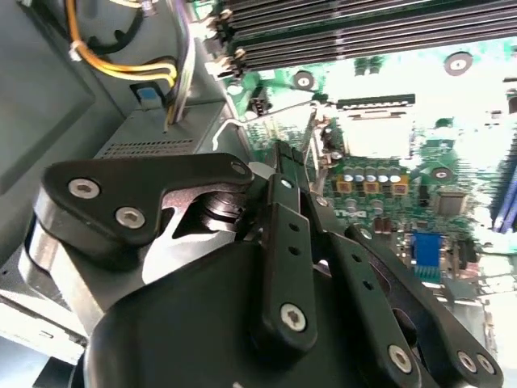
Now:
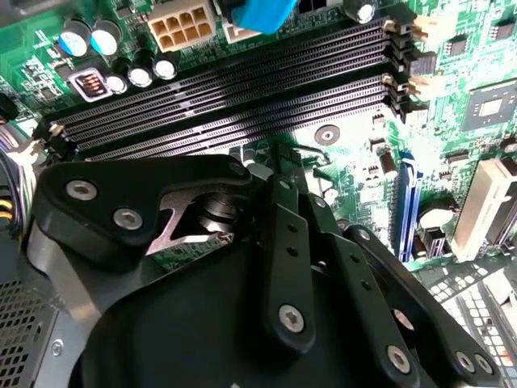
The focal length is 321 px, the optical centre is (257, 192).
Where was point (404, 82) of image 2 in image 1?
out of view
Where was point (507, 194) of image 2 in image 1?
out of view
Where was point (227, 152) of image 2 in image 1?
[354, 65]
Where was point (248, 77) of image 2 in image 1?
out of view
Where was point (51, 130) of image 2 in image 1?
[222, 13]
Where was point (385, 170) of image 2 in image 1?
[510, 112]
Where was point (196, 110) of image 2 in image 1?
[342, 12]
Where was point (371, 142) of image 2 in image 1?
[504, 81]
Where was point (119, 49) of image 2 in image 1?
out of view
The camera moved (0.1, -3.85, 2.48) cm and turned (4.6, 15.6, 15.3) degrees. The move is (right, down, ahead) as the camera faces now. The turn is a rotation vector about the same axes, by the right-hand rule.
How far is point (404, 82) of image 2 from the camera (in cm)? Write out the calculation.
Same point in image 1: out of view, so can't triangulate
Depth ≈ 11.1 cm
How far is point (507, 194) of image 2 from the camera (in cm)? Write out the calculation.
Same point in image 1: out of view, so can't triangulate
Depth ≈ 17.0 cm
